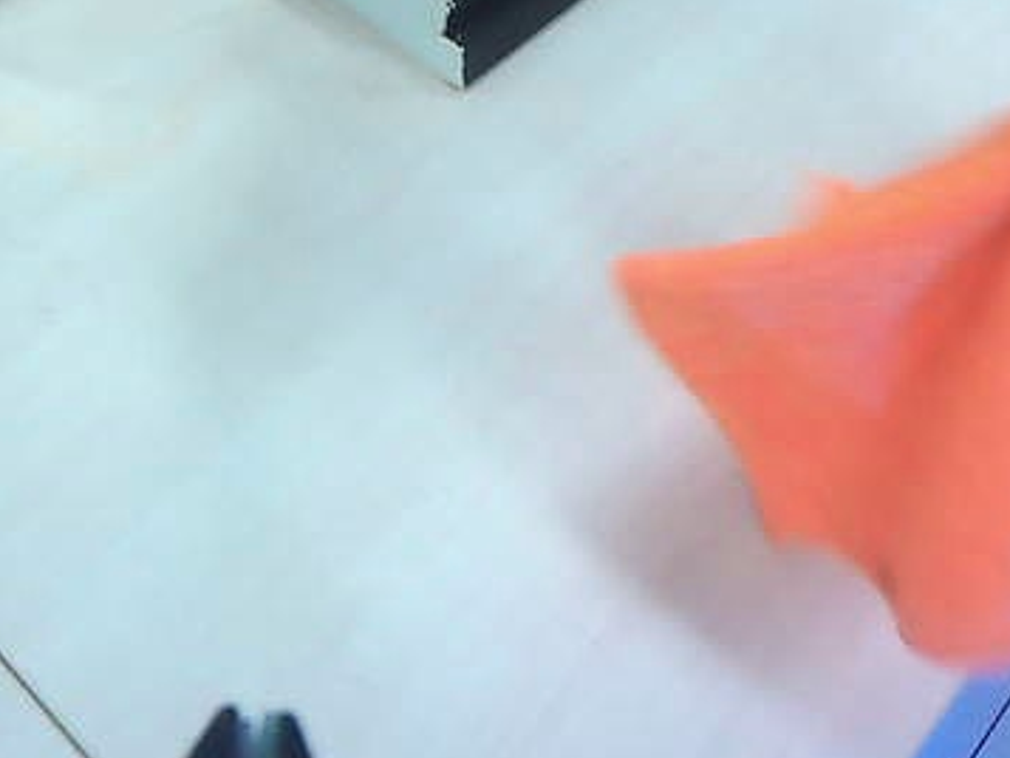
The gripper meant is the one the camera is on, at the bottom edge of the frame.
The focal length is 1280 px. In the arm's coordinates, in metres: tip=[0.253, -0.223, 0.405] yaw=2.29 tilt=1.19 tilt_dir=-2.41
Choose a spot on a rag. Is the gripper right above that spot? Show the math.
Rag: at (923, 360)
Where the gripper would land: below the image
Gap right in the image ~ 0.161 m
Gap up in the image ~ 0.179 m
Image right, in the arm's axes = (cos(yaw), sin(yaw)) = (cos(2.29), sin(2.29)) = (-0.659, 0.752)
Image up, in the arm's axes = (-sin(yaw), cos(yaw)) = (-0.752, -0.659)
Move = gap right * image right + gap up * image up = 0.161 * (-0.659, 0.752) + 0.179 * (-0.752, -0.659) = (-0.241, 0.003) m
New position = tip + move = (0.253, -0.223) + (-0.241, 0.003) = (0.012, -0.220) m
Distance to move = sqrt((-0.241)**2 + 0.003**2) = 0.241 m
Lined up (within 0.02 m)? 0.241 >= 0.02, so no
